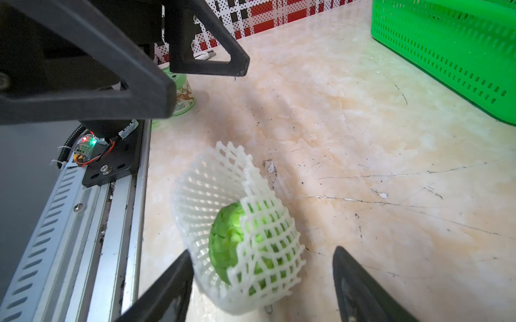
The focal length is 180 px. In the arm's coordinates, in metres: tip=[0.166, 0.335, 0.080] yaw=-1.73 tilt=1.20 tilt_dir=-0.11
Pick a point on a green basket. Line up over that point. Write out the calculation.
Green basket: pixel (455, 37)
Going straight down, the gripper lands at: (272, 287)
Error right in the image: about 0.239 m
Error up in the image: about 0.225 m
Image right, in the arm's axes = (cos(yaw), sin(yaw)) = (cos(-1.73), sin(-1.73)) = (-0.159, -0.987)
Image up, in the arm's axes = (-sin(yaw), cos(yaw)) = (0.987, -0.159)
Move = error right * image right + error up * image up = 0.239 * (-0.159, -0.987) + 0.225 * (0.987, -0.159) = (0.184, -0.272) m
Goal = tip + move = (0.166, 0.335) + (0.184, -0.272) = (0.350, 0.063) m
Length of the move = sqrt(0.184^2 + (-0.272)^2) = 0.328 m
Lined up before moving (within 0.02 m)? 0.328 >= 0.02, so no
